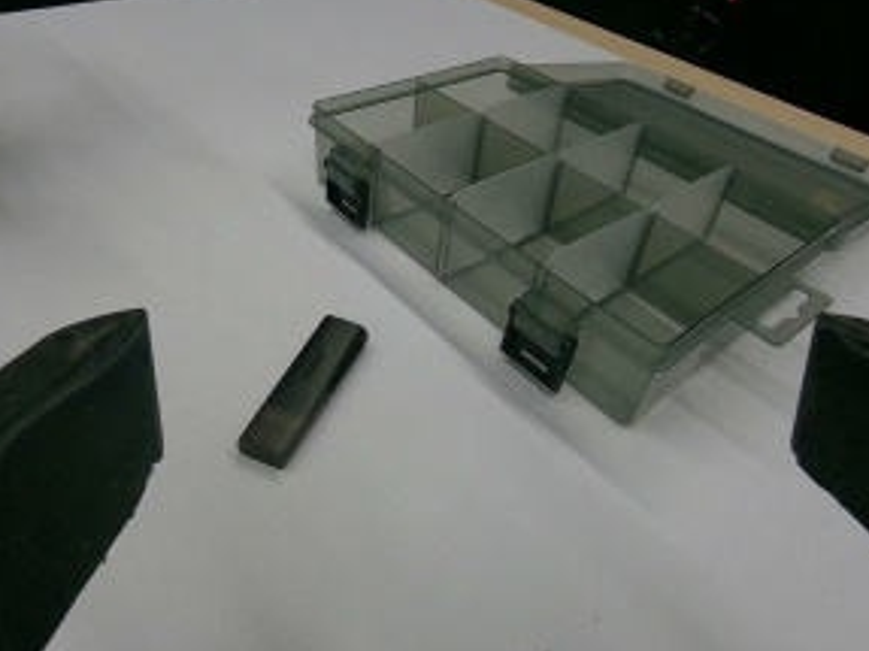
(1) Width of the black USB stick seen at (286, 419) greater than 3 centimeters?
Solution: No.
